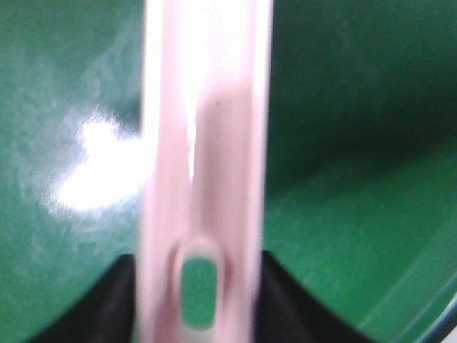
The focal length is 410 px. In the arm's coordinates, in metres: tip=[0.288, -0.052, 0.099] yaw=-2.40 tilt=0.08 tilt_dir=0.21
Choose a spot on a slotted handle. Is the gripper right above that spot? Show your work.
Slotted handle: pixel (203, 203)
Where the gripper would land: (193, 280)
Gap right in the image ≈ 0.001 m
Gap up in the image ≈ 0.021 m
Image right, in the arm's axes = (cos(yaw), sin(yaw)) = (cos(-2.40), sin(-2.40)) = (-0.737, -0.675)
Image up, in the arm's axes = (-sin(yaw), cos(yaw)) = (0.675, -0.737)
Move = gap right * image right + gap up * image up = 0.001 * (-0.737, -0.675) + 0.021 * (0.675, -0.737) = (0.013, -0.016) m
New position = tip + move = (0.288, -0.052) + (0.013, -0.016) = (0.301, -0.068) m
Length of the move = sqrt(0.013^2 + (-0.016)^2) = 0.021 m
Lined up (within 0.02 m)? 0.021 >= 0.02, so no
